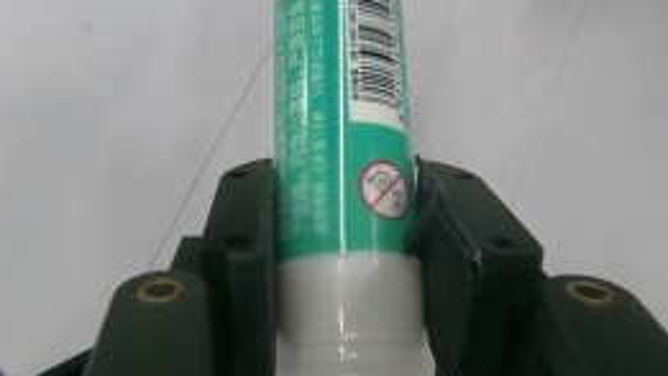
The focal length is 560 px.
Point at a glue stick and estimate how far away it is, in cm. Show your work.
Pixel: (354, 356)
Opposite edges: (280, 187), (413, 186)
Apparent span = sqrt((413 - 280)^2 + (187 - 186)^2) = 133 px
Real span ≈ 2.0 cm
Depth = focal length * real span / apparent span = 560 * 2.0 / 133 = 8.4 cm
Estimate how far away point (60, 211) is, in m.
0.17
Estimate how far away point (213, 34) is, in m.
0.18
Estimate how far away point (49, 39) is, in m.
0.18
